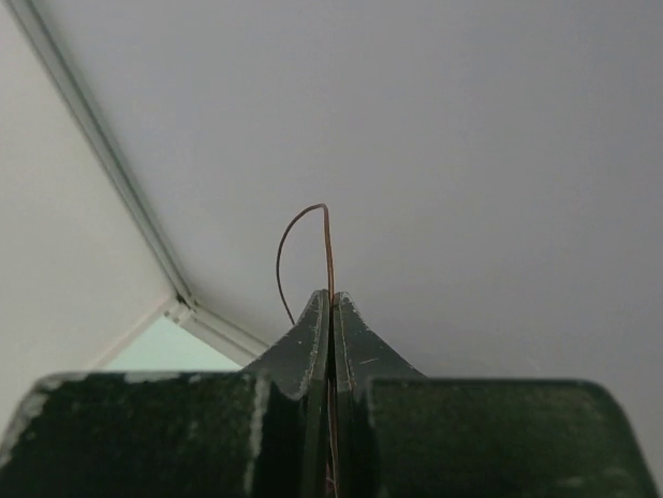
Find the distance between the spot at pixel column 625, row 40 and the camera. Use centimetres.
22.4
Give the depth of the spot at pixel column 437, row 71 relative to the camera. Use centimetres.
29.4
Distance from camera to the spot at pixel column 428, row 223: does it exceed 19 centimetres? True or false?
True.
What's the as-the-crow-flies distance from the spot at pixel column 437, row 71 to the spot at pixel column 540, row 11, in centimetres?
7.3
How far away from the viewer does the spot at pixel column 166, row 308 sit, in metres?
0.848
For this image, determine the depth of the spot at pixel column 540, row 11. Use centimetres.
23.9
